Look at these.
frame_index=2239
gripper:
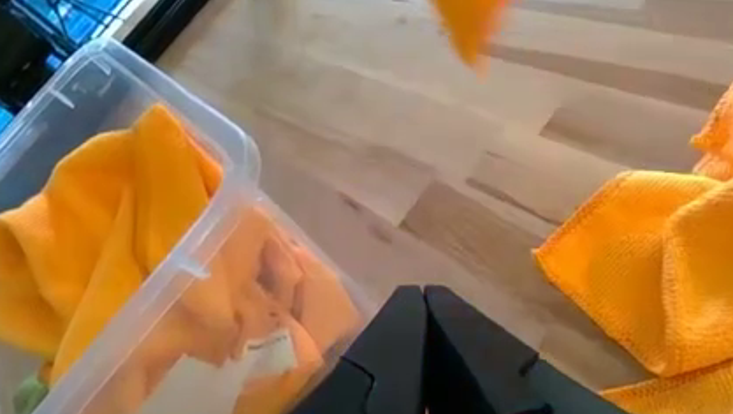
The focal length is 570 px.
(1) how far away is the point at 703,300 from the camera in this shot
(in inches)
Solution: 8.8 in.
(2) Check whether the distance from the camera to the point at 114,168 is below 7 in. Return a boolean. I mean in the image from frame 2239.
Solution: False
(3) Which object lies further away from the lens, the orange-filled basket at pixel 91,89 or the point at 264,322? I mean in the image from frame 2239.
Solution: The orange-filled basket at pixel 91,89.
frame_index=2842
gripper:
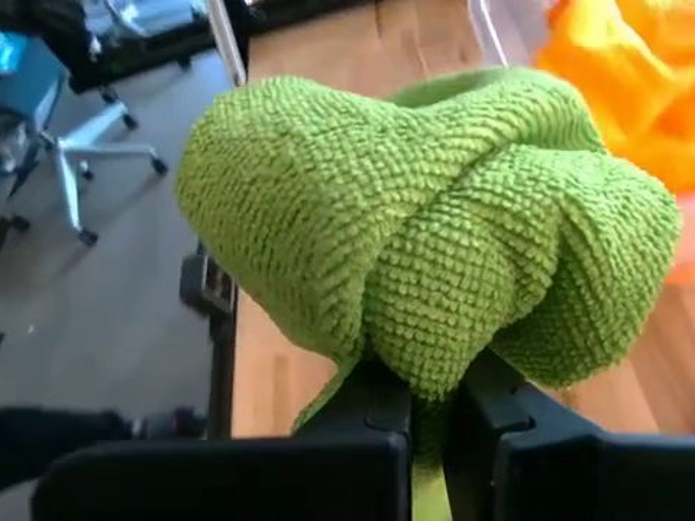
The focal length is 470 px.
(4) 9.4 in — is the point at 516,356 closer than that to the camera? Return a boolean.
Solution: True
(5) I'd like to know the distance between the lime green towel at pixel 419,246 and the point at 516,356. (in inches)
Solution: 1.5 in.
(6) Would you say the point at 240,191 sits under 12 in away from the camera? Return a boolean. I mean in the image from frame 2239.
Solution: True
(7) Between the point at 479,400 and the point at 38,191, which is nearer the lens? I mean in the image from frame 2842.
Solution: The point at 479,400.
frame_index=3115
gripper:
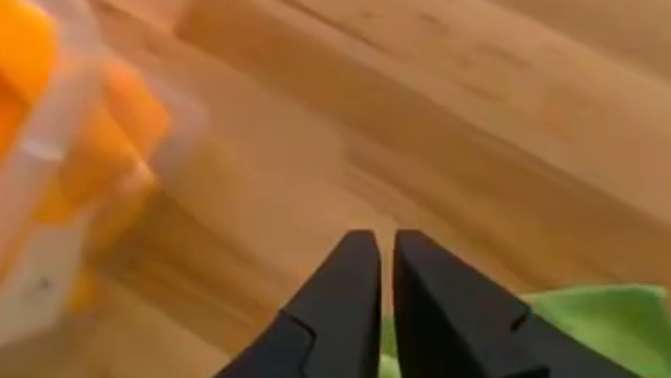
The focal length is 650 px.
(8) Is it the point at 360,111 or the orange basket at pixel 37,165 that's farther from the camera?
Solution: The point at 360,111.
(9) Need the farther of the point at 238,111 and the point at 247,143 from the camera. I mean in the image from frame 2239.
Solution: The point at 238,111.
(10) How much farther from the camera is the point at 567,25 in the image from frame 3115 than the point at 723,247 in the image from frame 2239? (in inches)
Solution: 3.5 in.
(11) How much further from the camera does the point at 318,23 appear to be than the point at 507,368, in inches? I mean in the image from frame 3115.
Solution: 10.9 in.
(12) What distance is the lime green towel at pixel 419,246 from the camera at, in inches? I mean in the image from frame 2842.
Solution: 3.0 in.
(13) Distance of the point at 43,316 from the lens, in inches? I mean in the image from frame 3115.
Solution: 11.5 in.
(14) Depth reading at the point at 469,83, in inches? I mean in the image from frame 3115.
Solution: 12.7 in.
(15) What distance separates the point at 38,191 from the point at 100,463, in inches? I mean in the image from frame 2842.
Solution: 98.7 in.
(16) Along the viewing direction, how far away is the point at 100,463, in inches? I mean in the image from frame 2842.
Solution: 1.4 in.
